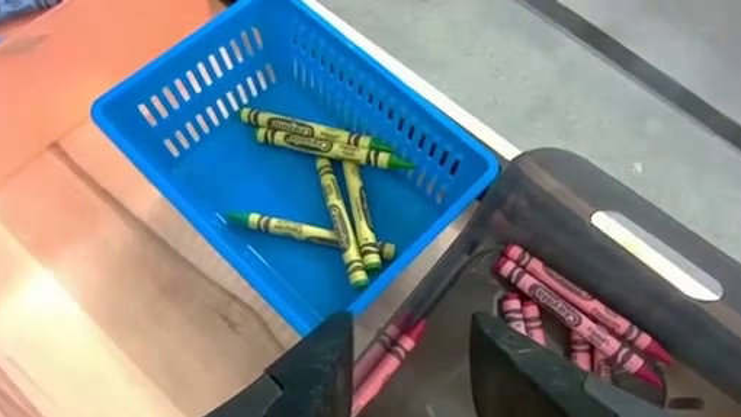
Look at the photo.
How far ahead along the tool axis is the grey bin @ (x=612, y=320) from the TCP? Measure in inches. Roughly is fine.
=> Around 4 inches
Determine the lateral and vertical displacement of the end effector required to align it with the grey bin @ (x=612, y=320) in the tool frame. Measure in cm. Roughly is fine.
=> Right by 10 centimeters, down by 5 centimeters
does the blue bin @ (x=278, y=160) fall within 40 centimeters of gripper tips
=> Yep
